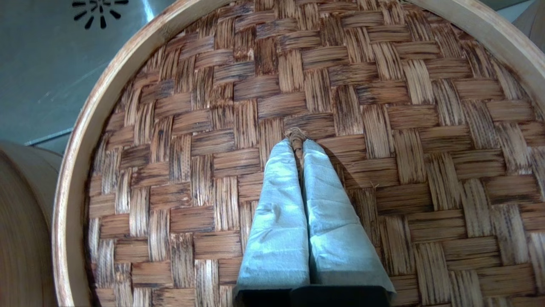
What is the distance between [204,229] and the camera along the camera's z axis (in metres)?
0.137

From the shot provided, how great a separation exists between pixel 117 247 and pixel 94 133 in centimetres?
7.1

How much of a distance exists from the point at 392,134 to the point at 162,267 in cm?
13.1

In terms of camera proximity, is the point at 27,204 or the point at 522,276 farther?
the point at 27,204

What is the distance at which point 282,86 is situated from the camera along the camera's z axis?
14.8cm

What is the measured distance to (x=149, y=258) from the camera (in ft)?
0.461

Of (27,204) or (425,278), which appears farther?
(27,204)

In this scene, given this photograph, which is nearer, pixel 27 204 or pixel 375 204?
pixel 375 204

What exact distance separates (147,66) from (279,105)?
0.097 metres

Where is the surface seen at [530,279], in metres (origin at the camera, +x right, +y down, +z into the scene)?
(0.106, 0.052, 0.114)

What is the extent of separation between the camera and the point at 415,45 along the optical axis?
0.477 ft

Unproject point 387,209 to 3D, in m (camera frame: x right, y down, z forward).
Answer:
(0.052, 0.025, 0.125)

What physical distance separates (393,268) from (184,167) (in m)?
0.113

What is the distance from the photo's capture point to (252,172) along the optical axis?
0.139 meters

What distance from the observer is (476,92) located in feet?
0.438

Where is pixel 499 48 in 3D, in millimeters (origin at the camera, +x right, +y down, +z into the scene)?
(114, -53, 139)

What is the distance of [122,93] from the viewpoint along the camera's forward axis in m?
0.176

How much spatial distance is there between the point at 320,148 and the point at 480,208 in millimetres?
76

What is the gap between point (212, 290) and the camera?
0.132 meters

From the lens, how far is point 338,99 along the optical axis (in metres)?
0.140

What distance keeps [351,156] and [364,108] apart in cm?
2.5
